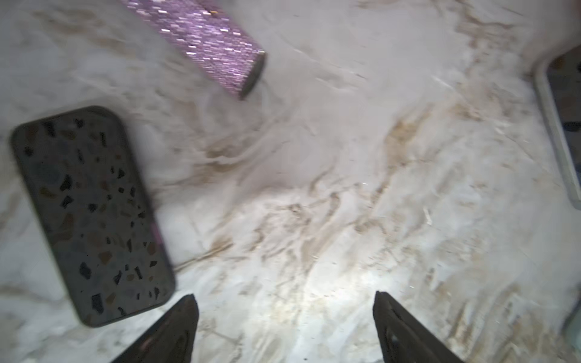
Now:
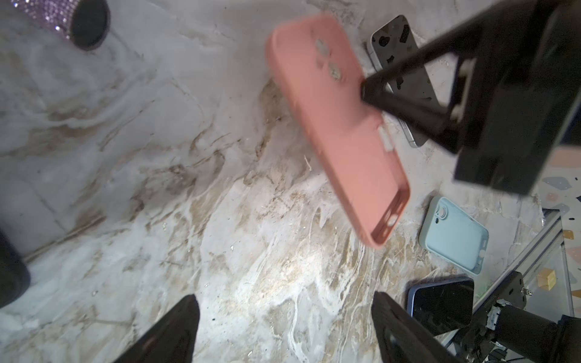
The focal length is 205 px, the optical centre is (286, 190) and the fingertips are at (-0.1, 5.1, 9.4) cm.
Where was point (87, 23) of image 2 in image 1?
[250, 77]
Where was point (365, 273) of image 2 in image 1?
[478, 355]
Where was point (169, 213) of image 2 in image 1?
[282, 249]
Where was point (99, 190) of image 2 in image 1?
[232, 219]
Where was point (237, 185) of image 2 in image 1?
[348, 231]
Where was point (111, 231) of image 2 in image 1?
[235, 257]
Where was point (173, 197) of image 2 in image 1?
[288, 235]
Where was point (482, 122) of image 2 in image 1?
out of view
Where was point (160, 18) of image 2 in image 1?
[301, 64]
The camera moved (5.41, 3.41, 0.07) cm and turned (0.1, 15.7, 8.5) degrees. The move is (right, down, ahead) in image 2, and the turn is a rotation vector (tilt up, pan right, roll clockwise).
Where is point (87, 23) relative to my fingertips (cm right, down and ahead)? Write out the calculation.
Same point in image 1: (250, 77)
Lens distortion: small
Corrected for the turn = (250, 77) rotated by (-0.1, -15.7, -8.5) degrees = (169, 77)
Parallax in x = 169 - 87 = 82 px
Pixels from centre = 169 - 286 = -117 px
Depth = (focal length * move right - pixels from centre * move ahead) / parallax = (205 * 5.41 - (-117) * 0.07) / 82 = (1109.05 - (-8.19)) / 82 = 1117.24 / 82 = 13.6 cm
Right of the camera: about -13.2 cm
Down from the camera: about -10.4 cm
From the fingertips = (right, down, depth) - fingertips = (-13.2, -10.4, 13.6) - (-0.1, 5.1, 9.4) = (-13.1, -15.5, 4.2) cm
Would closing now pinch that exact spot? no
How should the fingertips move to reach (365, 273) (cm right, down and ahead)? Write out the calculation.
Same point in image 1: (478, 355)
Lens distortion: small
Corrected for the turn = (478, 355) rotated by (-0.1, -15.7, -8.5) degrees = (409, 304)
Parallax in x = 409 - 365 = 44 px
Pixels from centre = 409 - 286 = 123 px
Depth = (focal length * move right - pixels from centre * move ahead) / parallax = (205 * 5.41 - 123 * 0.07) / 44 = (1109.05 - 8.61) / 44 = 1100.44 / 44 = 25.0 cm
Right of the camera: about 9.6 cm
Down from the camera: about 9.4 cm
From the fingertips = (right, down, depth) - fingertips = (9.6, 9.4, 25.0) - (-0.1, 5.1, 9.4) = (9.7, 4.3, 15.6) cm
Would closing now pinch that exact spot? no
